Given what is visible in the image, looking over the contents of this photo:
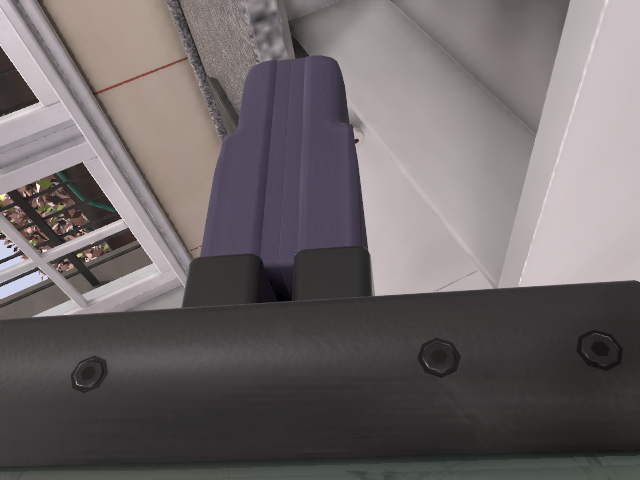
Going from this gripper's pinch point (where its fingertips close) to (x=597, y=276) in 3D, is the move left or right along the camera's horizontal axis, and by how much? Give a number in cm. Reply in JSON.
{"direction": "right", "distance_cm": 19.5}

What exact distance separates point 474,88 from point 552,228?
33.7 centimetres

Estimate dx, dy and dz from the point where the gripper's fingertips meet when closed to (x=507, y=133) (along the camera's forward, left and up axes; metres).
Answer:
(0.409, -0.190, 0.078)

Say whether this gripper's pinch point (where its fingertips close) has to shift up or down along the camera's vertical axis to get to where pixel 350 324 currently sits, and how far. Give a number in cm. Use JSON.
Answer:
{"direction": "down", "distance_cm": 3.8}

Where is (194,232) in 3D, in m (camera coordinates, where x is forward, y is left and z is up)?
(1.667, 0.387, 0.023)

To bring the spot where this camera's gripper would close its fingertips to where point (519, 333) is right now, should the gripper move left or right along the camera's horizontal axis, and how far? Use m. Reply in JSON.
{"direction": "right", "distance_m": 0.027}

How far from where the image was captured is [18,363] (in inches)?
2.77

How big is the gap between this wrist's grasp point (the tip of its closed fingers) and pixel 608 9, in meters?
0.12

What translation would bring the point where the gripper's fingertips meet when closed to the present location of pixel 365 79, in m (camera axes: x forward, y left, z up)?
(0.487, -0.055, 0.155)

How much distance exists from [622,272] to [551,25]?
21.0 cm

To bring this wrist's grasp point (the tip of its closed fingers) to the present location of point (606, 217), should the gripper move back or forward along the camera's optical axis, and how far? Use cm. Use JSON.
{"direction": "forward", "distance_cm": 17.8}

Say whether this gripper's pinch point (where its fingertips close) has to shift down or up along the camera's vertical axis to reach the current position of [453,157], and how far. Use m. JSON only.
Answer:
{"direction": "up", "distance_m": 0.053}

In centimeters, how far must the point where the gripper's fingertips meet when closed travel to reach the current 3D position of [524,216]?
19.1

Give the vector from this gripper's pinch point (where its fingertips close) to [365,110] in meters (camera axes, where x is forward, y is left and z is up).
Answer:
(0.457, -0.053, 0.113)

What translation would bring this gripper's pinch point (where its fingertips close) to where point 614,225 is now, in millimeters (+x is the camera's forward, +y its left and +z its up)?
(192, -177, -19)

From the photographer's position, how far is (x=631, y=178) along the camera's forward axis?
283 millimetres

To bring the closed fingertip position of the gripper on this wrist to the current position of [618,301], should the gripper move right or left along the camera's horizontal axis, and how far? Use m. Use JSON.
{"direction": "right", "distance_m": 0.039}

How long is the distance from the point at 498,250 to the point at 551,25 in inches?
7.51

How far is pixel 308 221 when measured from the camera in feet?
0.28

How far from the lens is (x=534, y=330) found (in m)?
0.06
